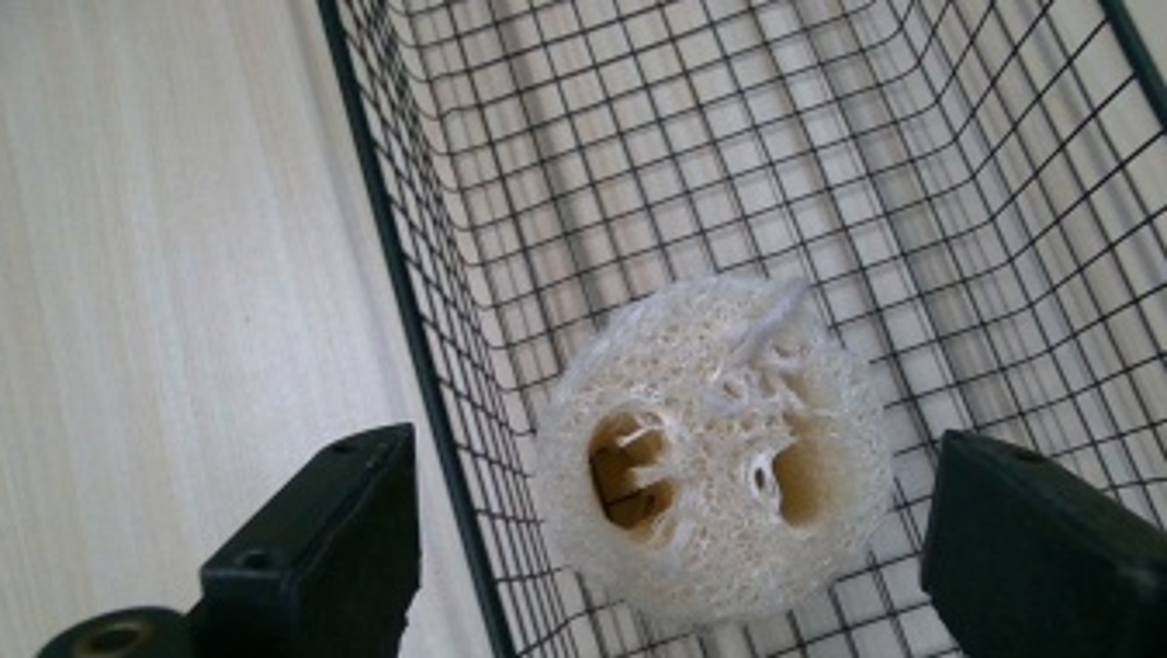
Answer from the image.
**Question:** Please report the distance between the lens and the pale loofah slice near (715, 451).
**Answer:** Approximately 13.0 cm

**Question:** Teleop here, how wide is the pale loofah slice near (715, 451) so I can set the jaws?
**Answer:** Approximately 6.1 cm

